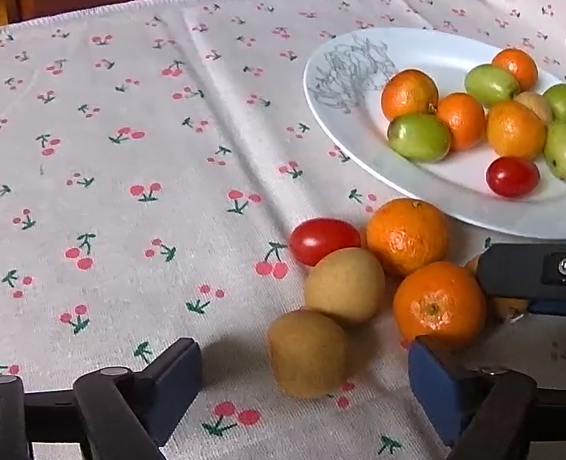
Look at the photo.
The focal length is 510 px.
Operator: Quick check: how far is the cherry-print cloth at (68, 176) from the tomato at (324, 239)? I need it in centimeters. No need to be exact. Format: JSON
Robot: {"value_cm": 12}
Operator: Which is nearer to us in this shot, the tomato at (324, 239) or the cherry-print cloth at (68, 176)? Format: JSON
Robot: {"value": "tomato"}
Operator: The surface at (329, 111) and the surface at (130, 177): distance? I need it in centimeters. No need to be exact. Format: JSON
Robot: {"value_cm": 10}
